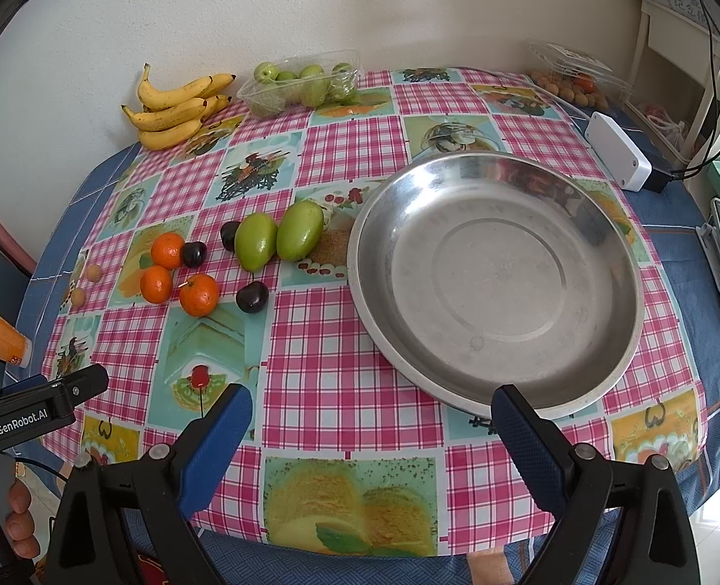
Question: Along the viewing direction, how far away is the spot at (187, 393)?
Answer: 21.5 cm.

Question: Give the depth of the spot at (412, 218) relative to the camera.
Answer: It's about 25.8 cm away.

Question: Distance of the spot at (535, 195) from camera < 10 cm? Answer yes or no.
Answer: no

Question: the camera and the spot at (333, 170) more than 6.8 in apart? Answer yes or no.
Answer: yes

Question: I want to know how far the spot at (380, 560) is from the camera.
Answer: About 13.9 cm.

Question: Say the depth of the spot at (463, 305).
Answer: Close to 21.9 cm.

